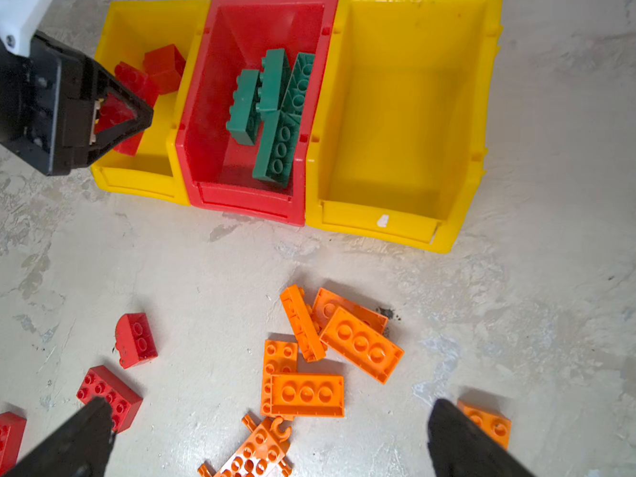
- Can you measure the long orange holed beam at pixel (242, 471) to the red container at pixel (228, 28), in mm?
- 388 mm
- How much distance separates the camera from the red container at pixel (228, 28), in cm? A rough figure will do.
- 31 cm
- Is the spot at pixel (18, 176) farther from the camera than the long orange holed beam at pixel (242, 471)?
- yes
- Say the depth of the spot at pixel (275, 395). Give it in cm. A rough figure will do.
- 28 cm
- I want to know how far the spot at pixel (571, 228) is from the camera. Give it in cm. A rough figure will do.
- 30 cm
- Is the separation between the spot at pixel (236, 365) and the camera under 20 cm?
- no
